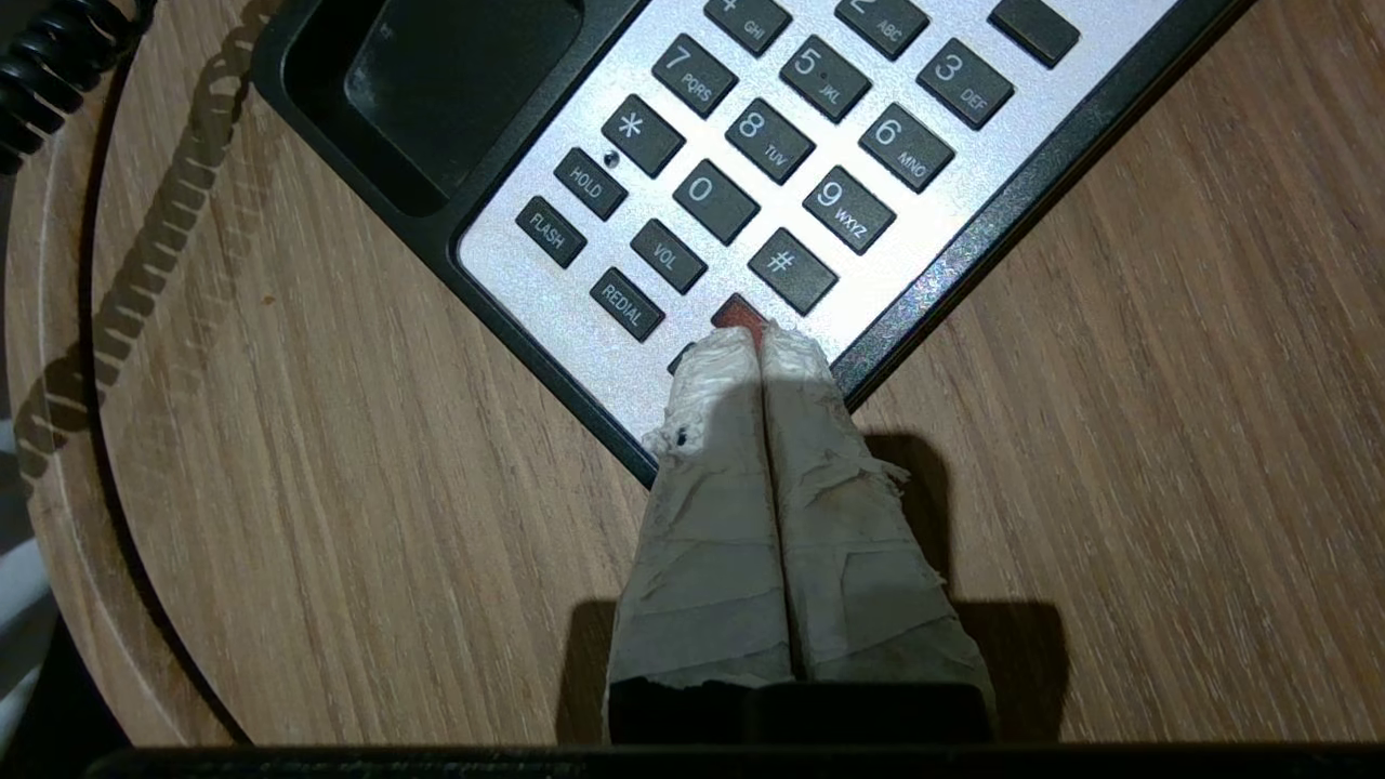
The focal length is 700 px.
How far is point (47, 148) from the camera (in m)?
0.194
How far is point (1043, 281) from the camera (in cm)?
16.4
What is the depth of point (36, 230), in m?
0.192
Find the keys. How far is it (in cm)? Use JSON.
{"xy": [757, 141], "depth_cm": 13.2}
